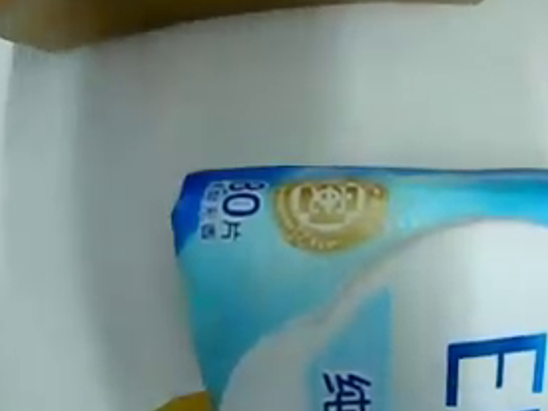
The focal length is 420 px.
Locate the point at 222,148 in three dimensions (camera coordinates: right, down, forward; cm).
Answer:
(-1.7, -1.7, 13.0)

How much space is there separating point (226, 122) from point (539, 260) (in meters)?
0.100

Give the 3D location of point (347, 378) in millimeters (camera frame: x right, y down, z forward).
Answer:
(10, 27, 61)

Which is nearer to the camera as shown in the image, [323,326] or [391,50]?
[323,326]

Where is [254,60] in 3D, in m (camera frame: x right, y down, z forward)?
(-0.008, -0.045, 0.129)

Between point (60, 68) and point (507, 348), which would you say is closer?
point (507, 348)

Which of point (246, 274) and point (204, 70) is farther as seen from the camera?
point (204, 70)

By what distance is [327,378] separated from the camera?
62mm

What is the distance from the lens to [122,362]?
0.139 meters

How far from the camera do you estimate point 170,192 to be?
134 millimetres

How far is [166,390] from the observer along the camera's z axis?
137 millimetres

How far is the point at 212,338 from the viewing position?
68 millimetres

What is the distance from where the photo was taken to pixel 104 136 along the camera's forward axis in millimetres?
139

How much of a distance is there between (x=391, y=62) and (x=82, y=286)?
5.16 inches

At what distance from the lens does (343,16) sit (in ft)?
0.403

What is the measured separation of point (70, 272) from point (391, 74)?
0.131 m

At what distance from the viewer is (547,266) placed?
5.6 centimetres

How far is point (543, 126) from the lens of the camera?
0.363ft

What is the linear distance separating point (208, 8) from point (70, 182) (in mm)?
77

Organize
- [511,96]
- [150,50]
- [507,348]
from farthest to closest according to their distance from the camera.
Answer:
1. [150,50]
2. [511,96]
3. [507,348]

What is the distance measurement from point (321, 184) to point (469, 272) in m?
0.027

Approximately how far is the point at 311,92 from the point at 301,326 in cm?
8.1

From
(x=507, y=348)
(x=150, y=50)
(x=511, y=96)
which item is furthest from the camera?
(x=150, y=50)
